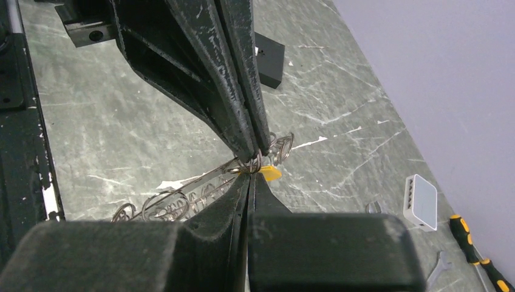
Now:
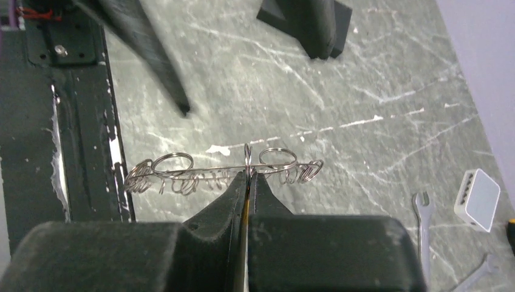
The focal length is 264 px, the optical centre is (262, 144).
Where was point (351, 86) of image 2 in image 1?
[294, 112]
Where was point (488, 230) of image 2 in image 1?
[435, 229]
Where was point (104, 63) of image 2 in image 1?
[34, 108]
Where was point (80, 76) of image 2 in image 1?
[4, 122]
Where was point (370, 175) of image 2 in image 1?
[324, 192]
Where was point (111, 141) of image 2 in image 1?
[44, 189]
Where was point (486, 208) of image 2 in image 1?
[429, 209]
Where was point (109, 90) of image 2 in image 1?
[41, 135]
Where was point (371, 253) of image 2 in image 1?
on the gripper
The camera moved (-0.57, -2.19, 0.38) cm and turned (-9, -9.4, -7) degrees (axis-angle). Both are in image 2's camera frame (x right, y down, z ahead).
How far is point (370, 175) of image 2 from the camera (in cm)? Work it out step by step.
Match in image 1: (324, 192)
Lens distortion: small
Without the rotation = (324, 192) rotated by (9, 9.4, 7) degrees = (366, 162)
Shift in y = 162 - 175 = -13 px
Pixels from centre = 162 - 144 = 18 px
Depth = (focal length · move down - pixels from centre · move ahead) / shift = (264 · (-2.19) - 18 · 0.38) / (-13) = (-578.16 - 6.84) / (-13) = -585 / (-13) = 45.0 cm
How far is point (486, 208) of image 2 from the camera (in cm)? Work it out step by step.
Match in image 1: (429, 209)
Lens distortion: small
Without the rotation = (429, 209) rotated by (9, 9.4, 7) degrees = (482, 196)
Shift in y = 196 - 208 = -12 px
Pixels from centre = 196 - 144 = 52 px
Depth = (focal length · move down - pixels from centre · move ahead) / shift = (264 · (-2.19) - 52 · 0.38) / (-12) = (-578.16 - 19.76) / (-12) = -597.92 / (-12) = 49.8 cm
